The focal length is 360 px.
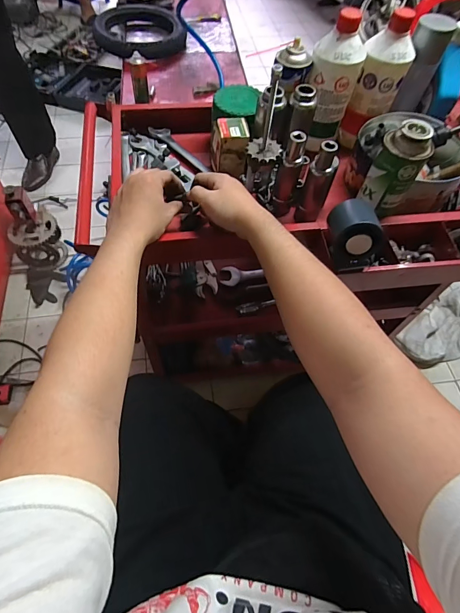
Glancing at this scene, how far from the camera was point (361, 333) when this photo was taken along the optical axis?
0.335 meters

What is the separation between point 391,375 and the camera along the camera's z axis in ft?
1.010

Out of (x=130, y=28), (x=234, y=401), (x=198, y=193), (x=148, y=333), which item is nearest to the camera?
(x=198, y=193)

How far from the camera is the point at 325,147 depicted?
52.6 cm

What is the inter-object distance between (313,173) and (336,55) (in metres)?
0.215

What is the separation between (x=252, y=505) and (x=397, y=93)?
0.750 metres

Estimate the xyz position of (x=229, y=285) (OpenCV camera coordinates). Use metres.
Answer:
(-0.004, -0.055, 0.904)

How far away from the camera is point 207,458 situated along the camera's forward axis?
62.0 cm

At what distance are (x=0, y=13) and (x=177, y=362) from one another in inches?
56.63

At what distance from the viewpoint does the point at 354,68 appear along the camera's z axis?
0.608 meters

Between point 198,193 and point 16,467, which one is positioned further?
point 198,193

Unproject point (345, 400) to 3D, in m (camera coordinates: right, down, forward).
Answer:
(0.103, 0.084, 0.330)

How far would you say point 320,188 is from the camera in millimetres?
586

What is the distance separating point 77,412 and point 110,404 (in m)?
0.039

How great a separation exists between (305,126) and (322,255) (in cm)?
24.6

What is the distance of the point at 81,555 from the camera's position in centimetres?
20.8

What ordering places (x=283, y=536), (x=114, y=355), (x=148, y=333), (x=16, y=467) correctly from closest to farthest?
1. (x=16, y=467)
2. (x=114, y=355)
3. (x=283, y=536)
4. (x=148, y=333)

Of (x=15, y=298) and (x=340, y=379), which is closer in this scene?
(x=340, y=379)

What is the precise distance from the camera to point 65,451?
9.47 inches

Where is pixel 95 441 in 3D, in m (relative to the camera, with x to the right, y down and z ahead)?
(-0.101, 0.100, 0.264)

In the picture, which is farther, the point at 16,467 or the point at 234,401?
the point at 234,401

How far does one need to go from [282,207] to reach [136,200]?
0.268m

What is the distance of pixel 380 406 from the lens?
29.5cm
